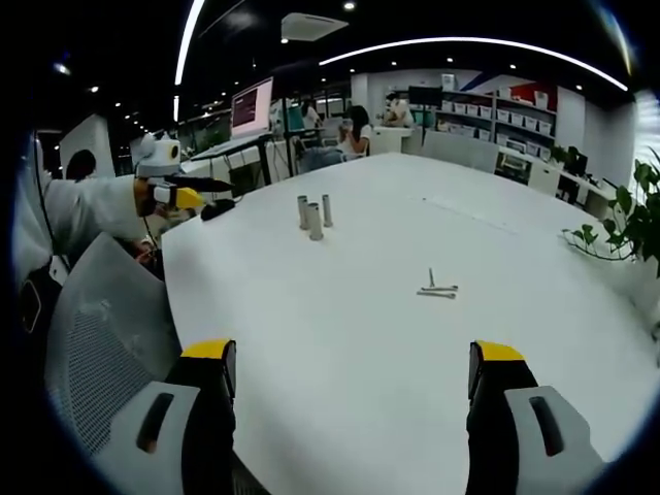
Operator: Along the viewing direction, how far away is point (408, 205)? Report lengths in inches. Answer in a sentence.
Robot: Seen from the camera, point (408, 205) lies at a depth of 19.6 inches.
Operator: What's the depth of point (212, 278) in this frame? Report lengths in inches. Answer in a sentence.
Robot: Along the camera's viewing axis, point (212, 278) is 12.2 inches out.
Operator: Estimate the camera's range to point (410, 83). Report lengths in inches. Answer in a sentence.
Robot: Seen from the camera, point (410, 83) lies at a depth of 167.3 inches.
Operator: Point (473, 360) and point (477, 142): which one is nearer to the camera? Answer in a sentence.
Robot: Comparing point (473, 360) with point (477, 142), the nearer to the camera is point (473, 360).
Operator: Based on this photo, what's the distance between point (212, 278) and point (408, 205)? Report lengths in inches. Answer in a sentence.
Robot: Point (408, 205) lies at a distance from point (212, 278) of about 17.4 inches.
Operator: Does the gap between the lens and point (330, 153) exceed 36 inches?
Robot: Yes
